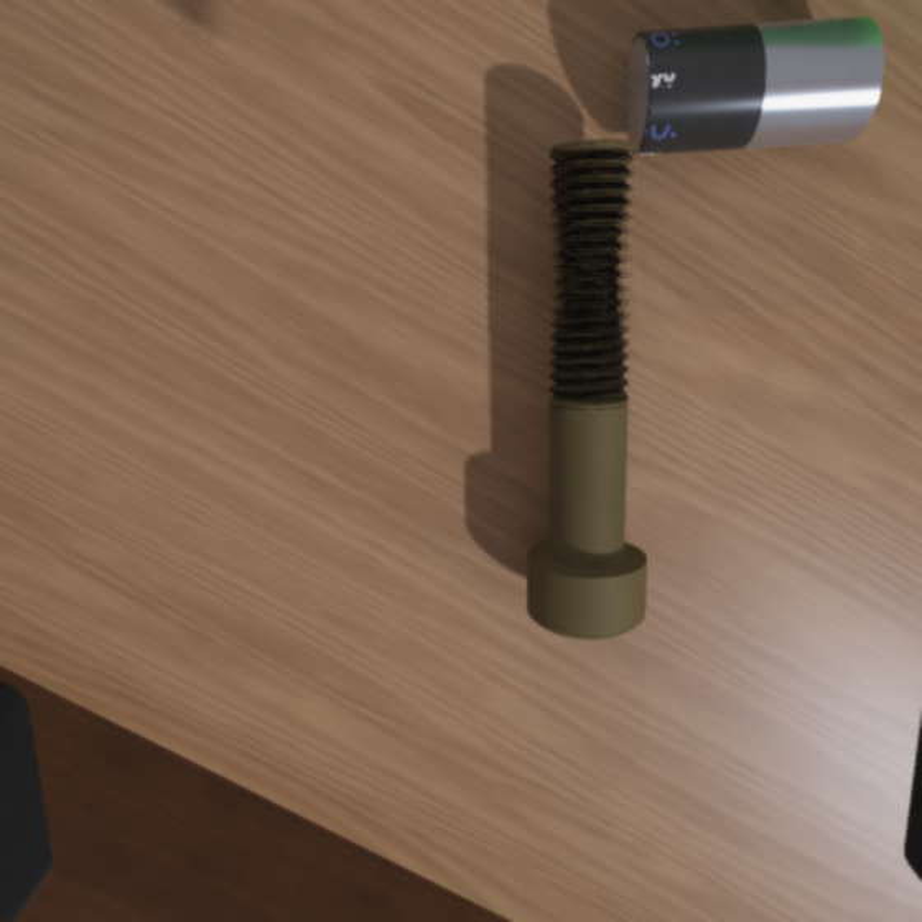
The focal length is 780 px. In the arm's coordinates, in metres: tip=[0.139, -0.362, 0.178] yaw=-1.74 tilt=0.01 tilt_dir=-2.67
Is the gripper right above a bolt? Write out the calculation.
Bolt: at (588, 409)
Where the gripper would land: (465, 464)
Error right in the picture ≈ 0.029 m
Error up in the picture ≈ 0.019 m
Picture right, in the arm's axes = (cos(yaw), sin(yaw)) = (cos(-1.74), sin(-1.74)) = (-0.168, -0.986)
Picture up, in the arm's axes = (-sin(yaw), cos(yaw)) = (0.986, -0.168)
Move = error right × picture right + error up × picture up = 0.029 × (-0.168, -0.986) + 0.019 × (0.986, -0.168) = (0.014, -0.032) m
Target = tip + move = (0.139, -0.362) + (0.014, -0.032) = (0.153, -0.394) m
Distance to move = √(0.014² + (-0.032)²) = 0.035 m
Lined up (within 0.02 m)? 0.035 ≥ 0.02, so no
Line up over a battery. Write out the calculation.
Battery: at (753, 84)
Where the gripper would land: (465, 464)
Error right in the picture ≈ 0.063 m
Error up in the picture ≈ 0.089 m
Picture right, in the arm's axes = (cos(yaw), sin(yaw)) = (cos(-1.74), sin(-1.74)) = (-0.168, -0.986)
Picture up, in the arm's axes = (-sin(yaw), cos(yaw)) = (0.986, -0.168)
Move = error right × picture right + error up × picture up = 0.063 × (-0.168, -0.986) + 0.089 × (0.986, -0.168) = (0.077, -0.077) m
Target = tip + move = (0.139, -0.362) + (0.077, -0.077) = (0.216, -0.439) m
Distance to move = √(0.077² + (-0.077)²) = 0.109 m
Lined up already (within 0.02 m)? 0.109 ≥ 0.02, so no
